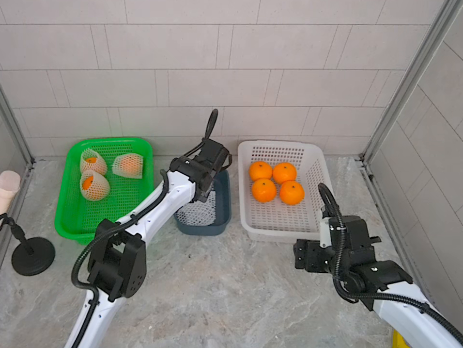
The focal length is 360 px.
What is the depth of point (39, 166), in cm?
120.0
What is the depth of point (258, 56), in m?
0.987
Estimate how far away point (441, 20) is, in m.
0.883
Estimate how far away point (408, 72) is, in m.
1.005
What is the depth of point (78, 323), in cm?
63.8
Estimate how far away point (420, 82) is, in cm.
100.4
